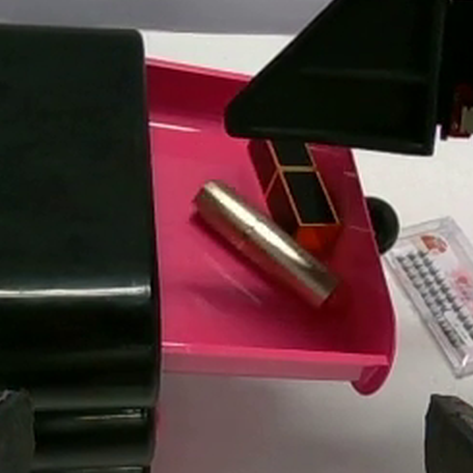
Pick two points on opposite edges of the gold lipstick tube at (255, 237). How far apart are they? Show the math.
Real span ≈ 8.1 cm
Endpoints: (199, 190), (328, 298)
Span in the image = √((328 - 199)² + (298 - 190)²) = 168 px
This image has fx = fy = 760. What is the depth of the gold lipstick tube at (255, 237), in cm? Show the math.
Distance = focal length × real span / span in the image = 760 × 8.1 / 168 = 36.6 cm
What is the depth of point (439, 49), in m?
0.24
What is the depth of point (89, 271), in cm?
27.2
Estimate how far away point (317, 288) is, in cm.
34.1
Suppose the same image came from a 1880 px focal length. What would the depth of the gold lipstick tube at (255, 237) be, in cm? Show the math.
Distance = focal length × real span / span in the image = 1880 × 8.1 / 168 = 90.6 cm
